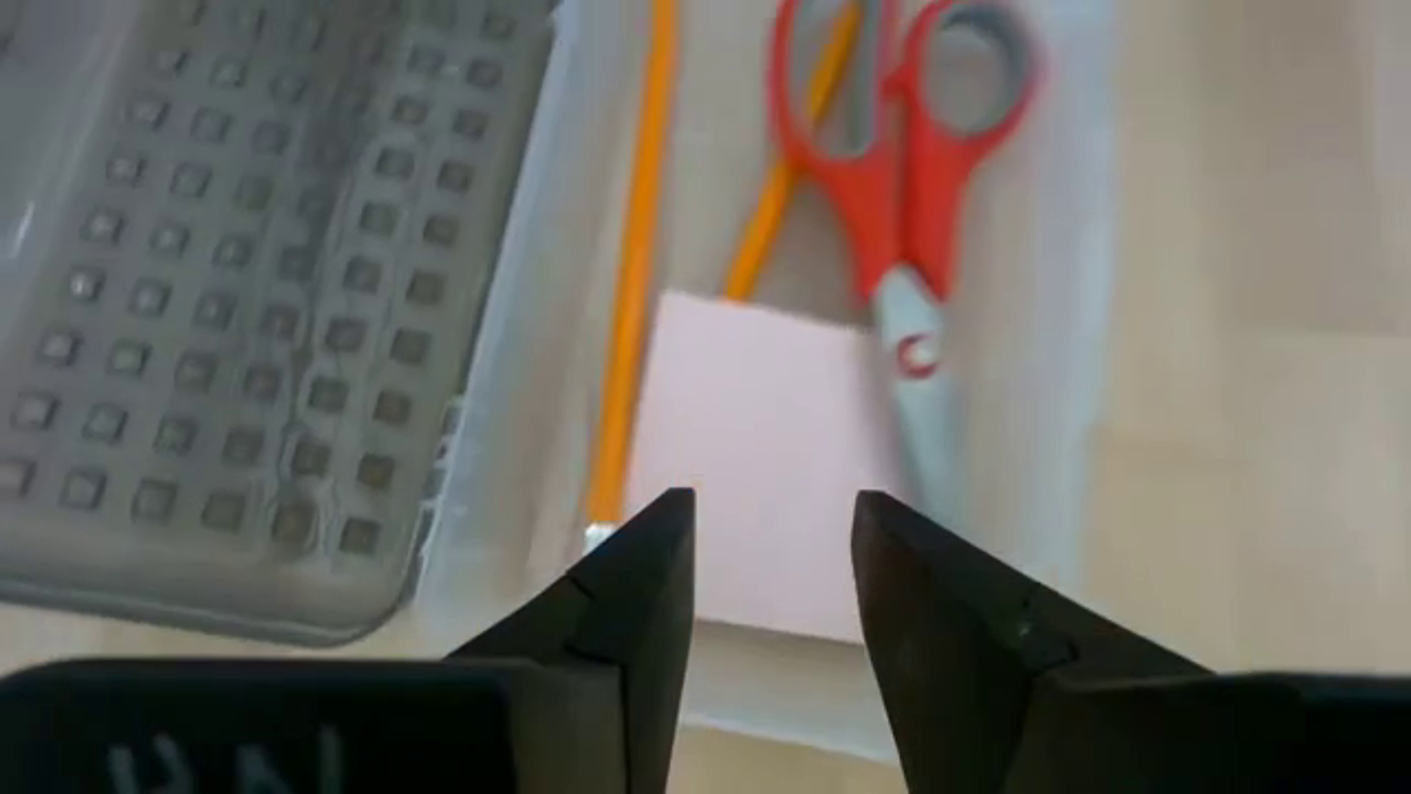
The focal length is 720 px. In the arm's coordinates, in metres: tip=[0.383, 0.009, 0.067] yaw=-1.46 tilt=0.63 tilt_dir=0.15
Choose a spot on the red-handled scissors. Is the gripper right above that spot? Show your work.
Red-handled scissors: pixel (905, 155)
Going straight down, the gripper lands at: (765, 555)
Gap right in the image ≈ 0.038 m
Gap up in the image ≈ 0.101 m
Image right, in the arm's axes = (cos(yaw), sin(yaw)) = (cos(-1.46), sin(-1.46)) = (0.111, -0.994)
Image up, in the arm's axes = (-sin(yaw), cos(yaw)) = (0.994, 0.111)
Move = gap right × image right + gap up × image up = 0.038 × (0.111, -0.994) + 0.101 × (0.994, 0.111) = (0.105, -0.027) m
Goal = tip + move = (0.383, 0.009) + (0.105, -0.027) = (0.488, -0.018) m
Distance to move = √(0.105² + (-0.027)²) = 0.108 m
Lined up (within 0.02 m)? 0.108 ≥ 0.02, so no
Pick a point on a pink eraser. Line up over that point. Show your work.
Pink eraser: pixel (750, 468)
Going straight down, the gripper lands at: (765, 555)
Gap right in the image ≈ -0.003 m
Gap up in the image ≈ 0.019 m
Image right, in the arm's axes = (cos(yaw), sin(yaw)) = (cos(-1.46), sin(-1.46)) = (0.111, -0.994)
Image up, in the arm's axes = (-sin(yaw), cos(yaw)) = (0.994, 0.111)
Move = gap right × image right + gap up × image up = -0.003 × (0.111, -0.994) + 0.019 × (0.994, 0.111) = (0.019, 0.005) m
Goal = tip + move = (0.383, 0.009) + (0.019, 0.005) = (0.402, 0.014) m
Distance to move = √(0.019² + 0.005²) = 0.01965 m
Lined up to begin with (within 0.02 m)? 0.01965 < 0.02, so yes
